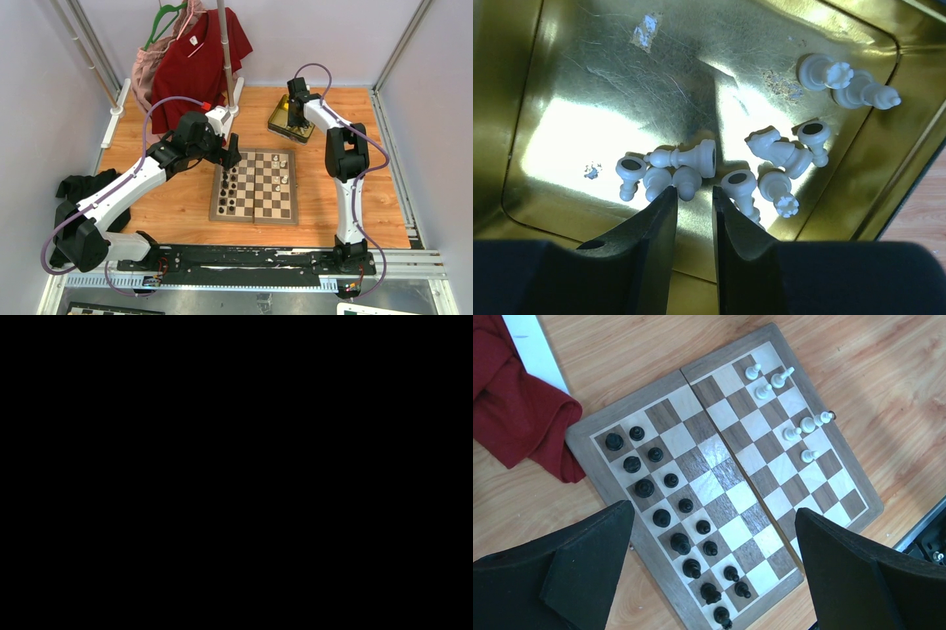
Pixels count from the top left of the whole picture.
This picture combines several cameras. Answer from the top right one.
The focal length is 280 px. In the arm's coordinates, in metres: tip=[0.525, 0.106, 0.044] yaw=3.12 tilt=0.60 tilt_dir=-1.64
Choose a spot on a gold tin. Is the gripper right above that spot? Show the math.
Gold tin: pixel (594, 78)
Spot straight below the gripper: (693, 193)
Error right in the picture ~ -0.048 m
Error up in the picture ~ 0.058 m
Picture right, in the arm's axes = (cos(yaw), sin(yaw)) = (cos(3.12), sin(3.12)) = (-1.000, 0.022)
Picture up, in the arm's axes = (-sin(yaw), cos(yaw)) = (-0.022, -1.000)
Move = error right * picture right + error up * picture up = -0.048 * (-1.000, 0.022) + 0.058 * (-0.022, -1.000) = (0.047, -0.059) m
Goal = tip + move = (0.525, 0.106) + (0.047, -0.059) = (0.572, 0.047) m
Length of the move = sqrt(0.047**2 + (-0.059)**2) = 0.075 m
Lined up (within 0.02 m)? 0.075 >= 0.02, so no
